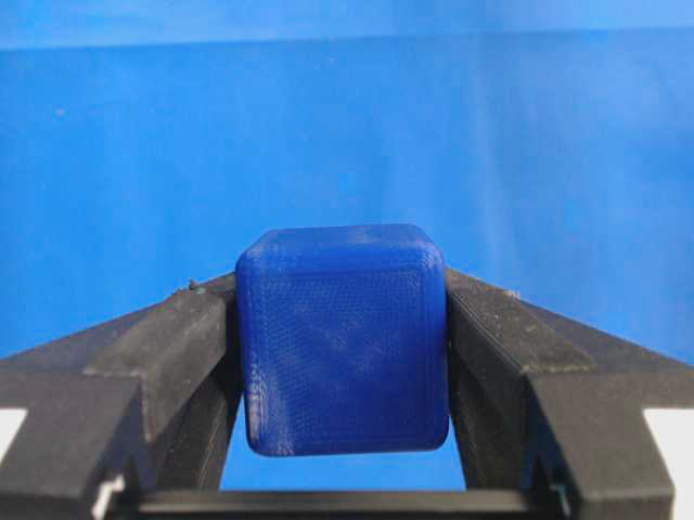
> Pick the farther one: the surface at [394, 360] or the surface at [557, 178].
Between the surface at [394, 360] and the surface at [557, 178], the one lying at greater depth is the surface at [557, 178].
> Quick one: depth of the surface at [683, 156]?
The camera is separated from the surface at [683, 156] by 422 mm.
> dist the surface at [620, 118] to the surface at [557, 178]?
A string stretched from the surface at [620, 118] to the surface at [557, 178] would measure 54 mm.
> Looking at this photo, what's the depth of the surface at [488, 460]?
In camera coordinates, the surface at [488, 460] has a depth of 124 mm.
> What's the depth of the surface at [691, 433] in this frame?
The range from the camera to the surface at [691, 433] is 87 mm.
